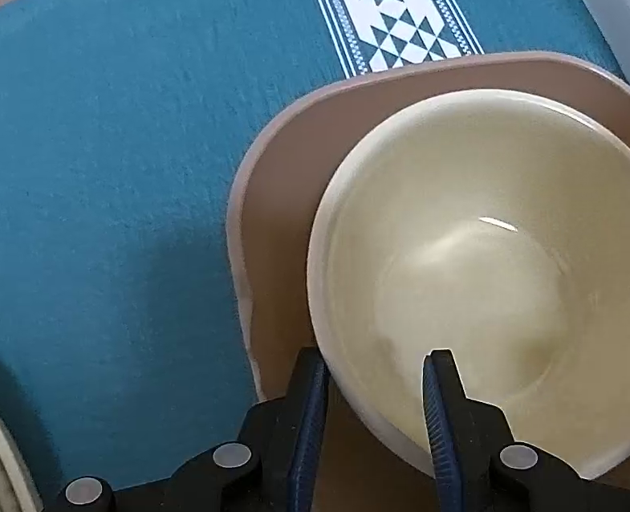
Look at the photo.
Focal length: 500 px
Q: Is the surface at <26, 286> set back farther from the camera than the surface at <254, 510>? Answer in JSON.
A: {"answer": true}
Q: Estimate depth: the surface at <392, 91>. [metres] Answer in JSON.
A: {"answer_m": 0.135}
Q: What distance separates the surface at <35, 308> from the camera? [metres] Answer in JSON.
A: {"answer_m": 0.189}
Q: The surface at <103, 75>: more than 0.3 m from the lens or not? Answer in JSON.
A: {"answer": false}
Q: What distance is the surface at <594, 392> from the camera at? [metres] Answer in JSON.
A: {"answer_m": 0.133}
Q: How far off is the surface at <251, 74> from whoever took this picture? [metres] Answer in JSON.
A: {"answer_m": 0.216}
